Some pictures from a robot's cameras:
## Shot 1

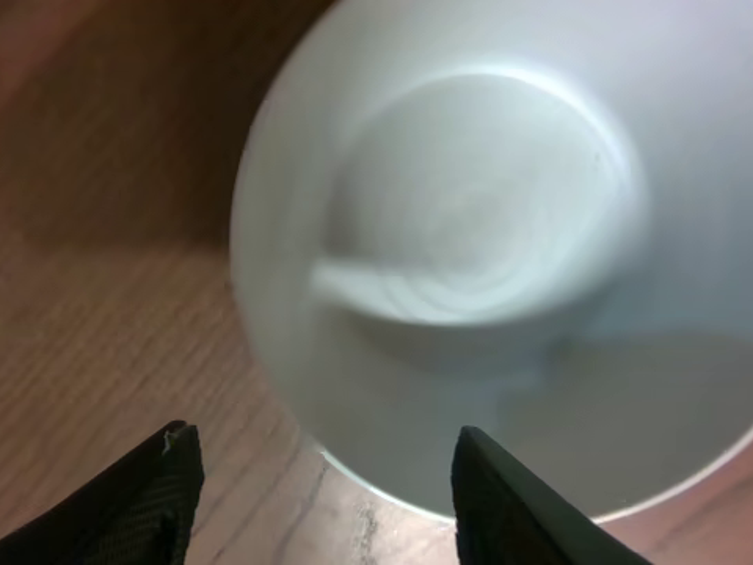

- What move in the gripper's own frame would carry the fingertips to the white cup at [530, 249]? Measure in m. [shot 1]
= 0.060 to the right; 0.018 up; 0.065 forward
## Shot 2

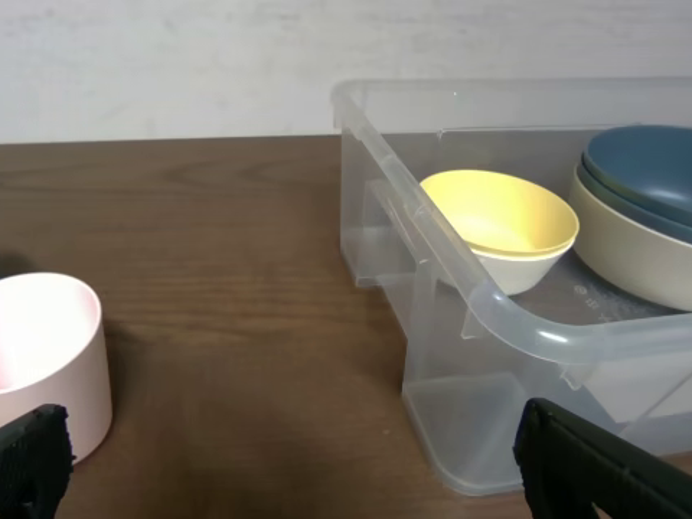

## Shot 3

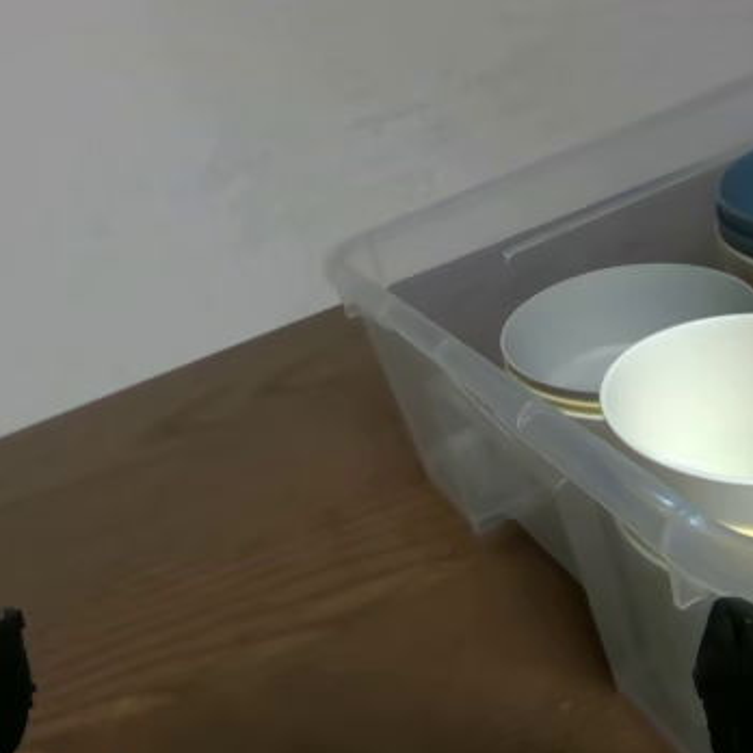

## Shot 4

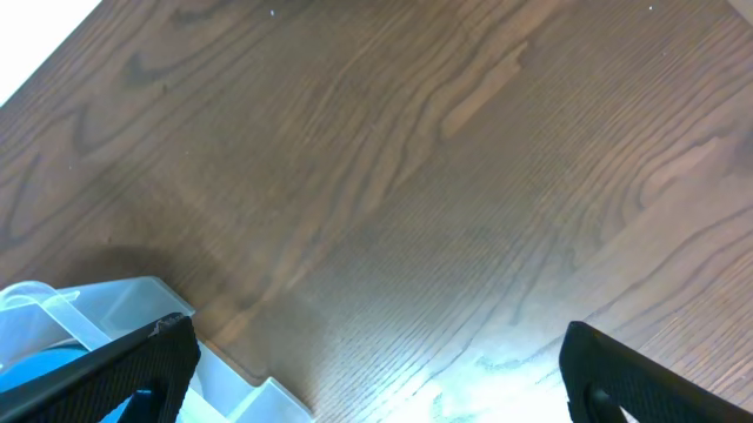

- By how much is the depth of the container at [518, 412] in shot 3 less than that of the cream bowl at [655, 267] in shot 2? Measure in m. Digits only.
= 0.126
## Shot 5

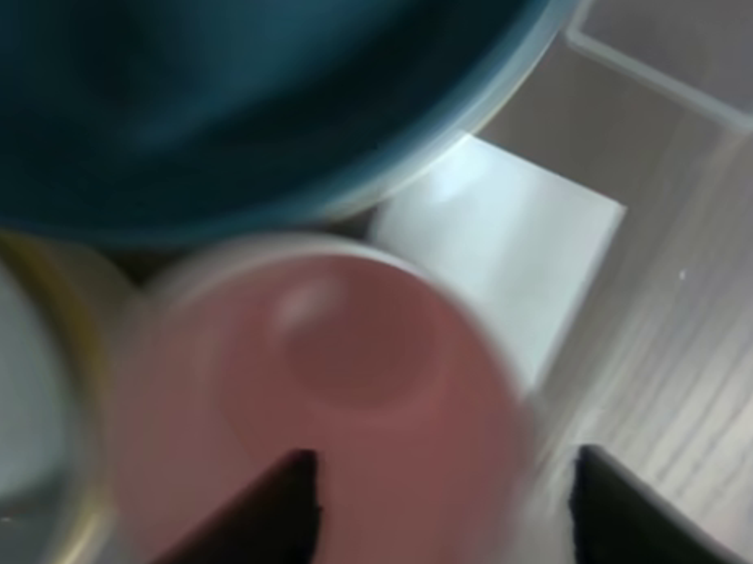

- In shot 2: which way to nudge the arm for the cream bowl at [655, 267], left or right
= right
